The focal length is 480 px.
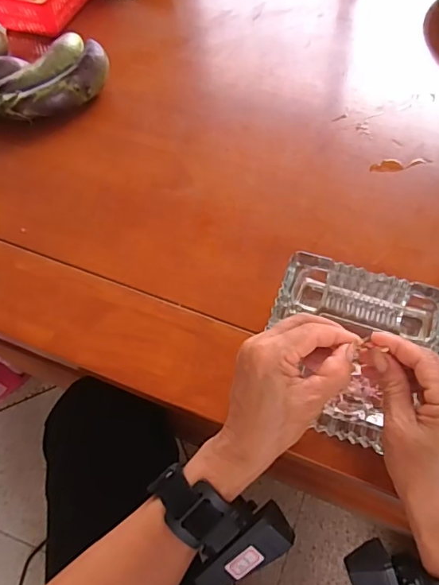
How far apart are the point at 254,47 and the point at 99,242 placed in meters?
0.350

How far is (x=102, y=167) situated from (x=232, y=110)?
170mm

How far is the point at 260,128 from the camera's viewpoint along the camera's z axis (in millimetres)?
558

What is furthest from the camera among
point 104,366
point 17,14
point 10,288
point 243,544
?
point 17,14

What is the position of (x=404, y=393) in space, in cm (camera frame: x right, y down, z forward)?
(12.6, 6.8, 31.9)

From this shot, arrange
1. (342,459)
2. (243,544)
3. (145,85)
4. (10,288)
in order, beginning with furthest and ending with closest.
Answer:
(145,85) → (10,288) → (342,459) → (243,544)

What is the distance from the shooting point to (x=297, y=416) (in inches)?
12.41

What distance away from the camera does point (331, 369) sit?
12.73 inches

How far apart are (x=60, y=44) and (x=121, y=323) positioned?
0.383 metres

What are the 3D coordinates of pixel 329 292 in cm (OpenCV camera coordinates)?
(10.3, -0.1, 44.1)

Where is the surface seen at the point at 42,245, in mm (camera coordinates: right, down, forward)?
(-179, -49, 504)

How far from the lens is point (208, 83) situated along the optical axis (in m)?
0.607

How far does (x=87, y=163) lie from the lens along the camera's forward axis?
0.553 metres

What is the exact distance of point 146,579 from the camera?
0.307m

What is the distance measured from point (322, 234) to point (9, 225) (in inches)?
12.85

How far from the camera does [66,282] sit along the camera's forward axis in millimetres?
481

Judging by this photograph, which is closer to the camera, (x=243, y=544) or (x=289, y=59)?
(x=243, y=544)

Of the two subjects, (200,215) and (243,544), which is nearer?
(243,544)

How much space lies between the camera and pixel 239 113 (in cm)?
57.4

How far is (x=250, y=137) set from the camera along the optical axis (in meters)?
0.553

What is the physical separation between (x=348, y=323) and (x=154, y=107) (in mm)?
363

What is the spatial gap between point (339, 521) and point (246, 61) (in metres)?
0.761

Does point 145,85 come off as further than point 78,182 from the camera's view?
Yes
